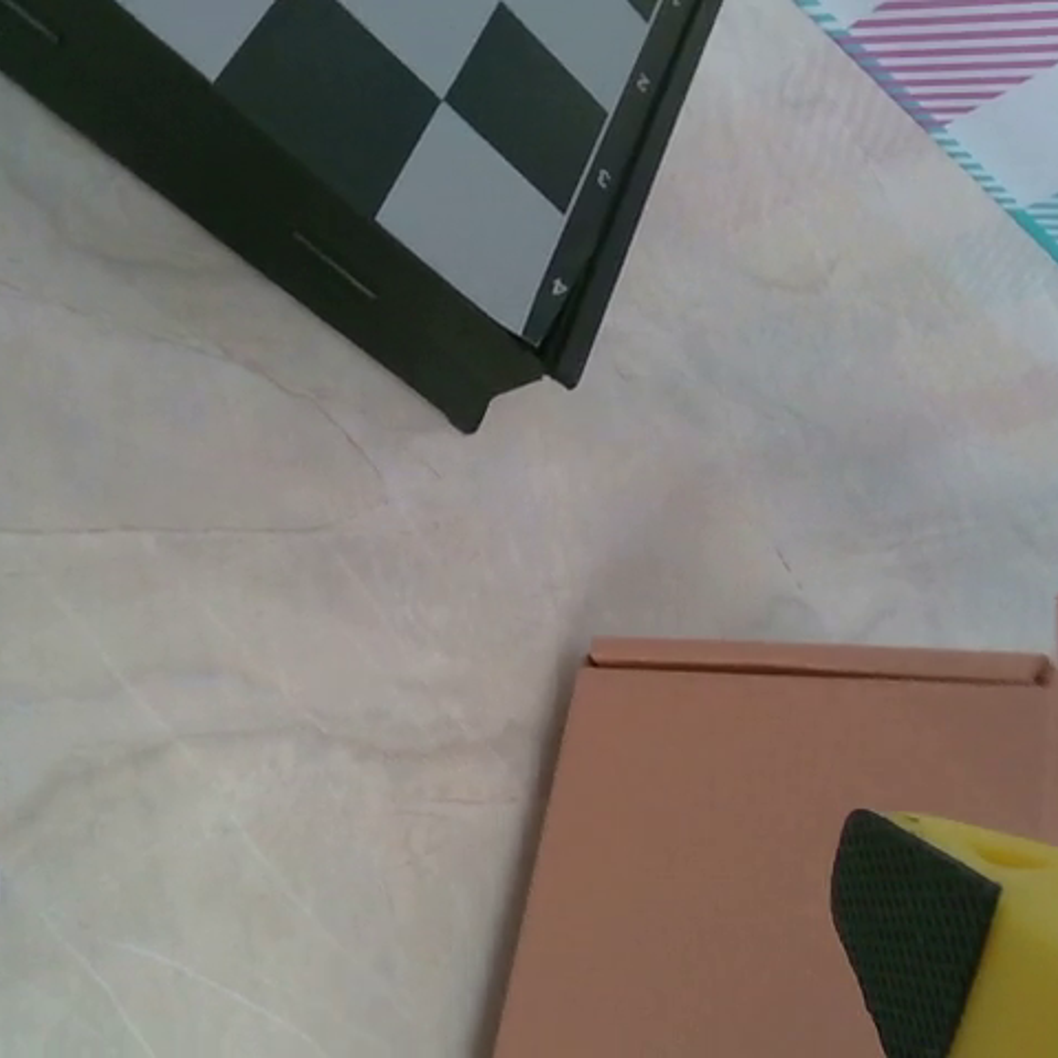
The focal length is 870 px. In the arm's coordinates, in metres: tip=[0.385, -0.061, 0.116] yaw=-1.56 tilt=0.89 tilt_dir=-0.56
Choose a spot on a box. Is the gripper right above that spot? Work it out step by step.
Box: pixel (433, 166)
Where the gripper would land: (135, 816)
Offset right in the image ≈ 0.040 m
Offset up in the image ≈ 0.136 m
Image right, in the arm's axes = (cos(yaw), sin(yaw)) = (cos(-1.56), sin(-1.56)) = (0.011, -1.000)
Image up, in the arm's axes = (-sin(yaw), cos(yaw)) = (1.000, 0.011)
Move = offset right · image right + offset up · image up = 0.040 · (0.011, -1.000) + 0.136 · (1.000, 0.011) = (0.136, -0.039) m
New position = tip + move = (0.385, -0.061) + (0.136, -0.039) = (0.521, -0.100) m
Length of the move = √(0.136² + (-0.039)²) = 0.141 m
Lined up (within 0.02 m)? 0.141 ≥ 0.02, so no
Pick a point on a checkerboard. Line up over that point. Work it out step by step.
Checkerboard: pixel (463, 120)
Where the gripper would land: (135, 816)
Offset right in the image ≈ 0.049 m
Offset up in the image ≈ 0.151 m
Image right, in the arm's axes = (cos(yaw), sin(yaw)) = (cos(-1.56), sin(-1.56)) = (0.011, -1.000)
Image up, in the arm's axes = (-sin(yaw), cos(yaw)) = (1.000, 0.011)
Move = offset right · image right + offset up · image up = 0.049 · (0.011, -1.000) + 0.151 · (1.000, 0.011) = (0.152, -0.047) m
New position = tip + move = (0.385, -0.061) + (0.152, -0.047) = (0.537, -0.108) m
Length of the move = √(0.152² + (-0.047)²) = 0.159 m
Lined up to begin with (within 0.02 m)? 0.159 ≥ 0.02, so no
